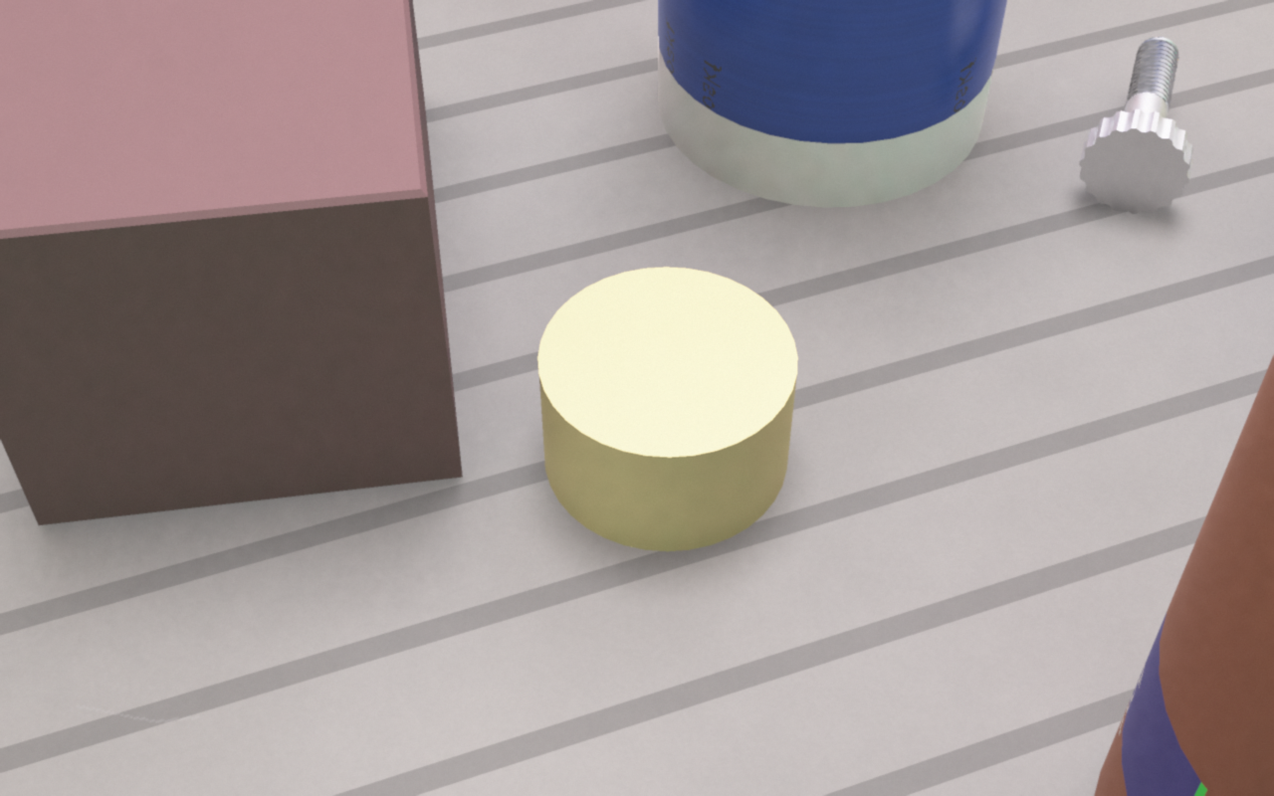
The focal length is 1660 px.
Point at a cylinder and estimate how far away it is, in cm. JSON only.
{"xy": [667, 407], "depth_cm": 24.2}
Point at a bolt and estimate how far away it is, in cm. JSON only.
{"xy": [1141, 139], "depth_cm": 29.1}
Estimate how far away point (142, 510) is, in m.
0.256
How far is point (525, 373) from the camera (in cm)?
27.7
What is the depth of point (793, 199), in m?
0.304
